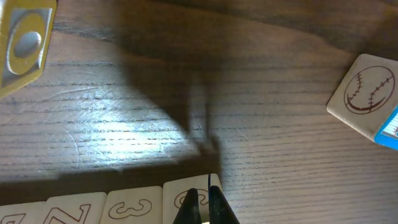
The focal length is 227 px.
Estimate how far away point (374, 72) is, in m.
0.092
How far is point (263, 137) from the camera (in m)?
0.116
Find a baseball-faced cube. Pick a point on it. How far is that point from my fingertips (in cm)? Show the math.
Where the fingertips would meet: pixel (198, 206), depth ~ 9.5 cm
Baseball-faced cube: pixel (371, 94), depth ~ 9.0 cm
Ahead = object depth - fingertip depth = 9.0 - 9.5 = -0.5 cm
Right of the fingertips ~ 7.0 cm
Down from the fingertips ~ -4.7 cm
Distance = sqrt(ahead**2 + right**2 + down**2) = sqrt((-0.5)**2 + 7.0**2 + (-4.7)**2) = 8.4 cm
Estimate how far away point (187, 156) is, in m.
0.115
